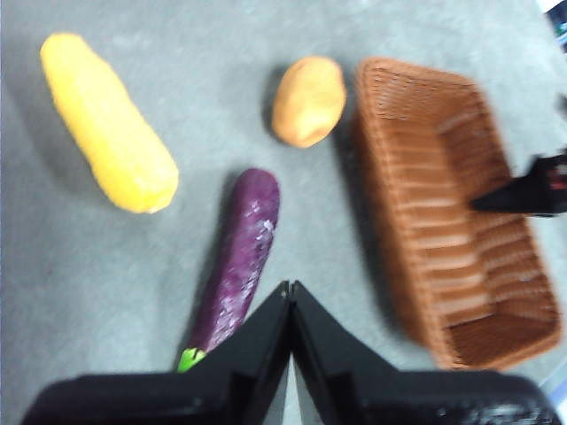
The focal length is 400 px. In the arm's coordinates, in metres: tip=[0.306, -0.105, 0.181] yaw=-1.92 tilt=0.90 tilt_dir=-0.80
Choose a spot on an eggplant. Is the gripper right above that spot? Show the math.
Eggplant: at (246, 239)
Where the gripper would land: (169, 346)
Error right in the image: about 0.035 m
Error up in the image: about 0.069 m
Image right, in the arm's axes = (cos(yaw), sin(yaw)) = (cos(-1.92), sin(-1.92)) = (-0.342, -0.940)
Image up, in the arm's axes = (-sin(yaw), cos(yaw)) = (0.940, -0.342)
Move = error right * image right + error up * image up = 0.035 * (-0.342, -0.940) + 0.069 * (0.940, -0.342) = (0.053, -0.056) m
New position = tip + move = (0.306, -0.105) + (0.053, -0.056) = (0.359, -0.161) m
Distance to move = sqrt(0.053^2 + (-0.056)^2) = 0.077 m
Lined up (within 0.02 m)? 0.077 >= 0.02, so no
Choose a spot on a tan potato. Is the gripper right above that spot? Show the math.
Tan potato: at (310, 101)
Where the gripper would land: (169, 346)
Error right in the image: about 0.076 m
Error up in the image: about 0.188 m
Image right, in the arm's axes = (cos(yaw), sin(yaw)) = (cos(-1.92), sin(-1.92)) = (-0.342, -0.940)
Image up, in the arm's axes = (-sin(yaw), cos(yaw)) = (0.940, -0.342)
Move = error right * image right + error up * image up = 0.076 * (-0.342, -0.940) + 0.188 * (0.940, -0.342) = (0.151, -0.136) m
New position = tip + move = (0.306, -0.105) + (0.151, -0.136) = (0.457, -0.241) m
Distance to move = sqrt(0.151^2 + (-0.136)^2) = 0.203 m
Lined up (within 0.02 m)? 0.203 >= 0.02, so no
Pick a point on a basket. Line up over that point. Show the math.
Basket: at (475, 300)
Where the gripper would land: (169, 346)
Error right in the image: about 0.296 m
Error up in the image: about 0.058 m
Image right, in the arm's axes = (cos(yaw), sin(yaw)) = (cos(-1.92), sin(-1.92)) = (-0.342, -0.940)
Image up, in the arm's axes = (-sin(yaw), cos(yaw)) = (0.940, -0.342)
Move = error right * image right + error up * image up = 0.296 * (-0.342, -0.940) + 0.058 * (0.940, -0.342) = (-0.047, -0.298) m
New position = tip + move = (0.306, -0.105) + (-0.047, -0.298) = (0.259, -0.403) m
Distance to move = sqrt((-0.047)^2 + (-0.298)^2) = 0.302 m
Lined up to begin with (within 0.02 m)? 0.302 >= 0.02, so no
